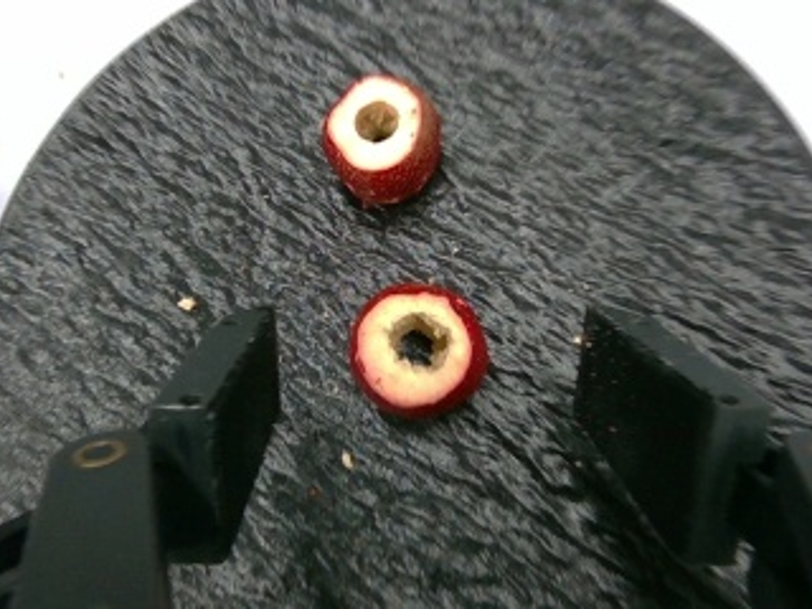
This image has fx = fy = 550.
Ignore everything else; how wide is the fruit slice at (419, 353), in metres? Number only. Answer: 0.03
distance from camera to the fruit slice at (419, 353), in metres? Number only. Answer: 0.12
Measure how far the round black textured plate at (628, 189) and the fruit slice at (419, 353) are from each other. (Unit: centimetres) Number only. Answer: 7
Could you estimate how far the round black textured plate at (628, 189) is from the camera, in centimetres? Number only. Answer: 14
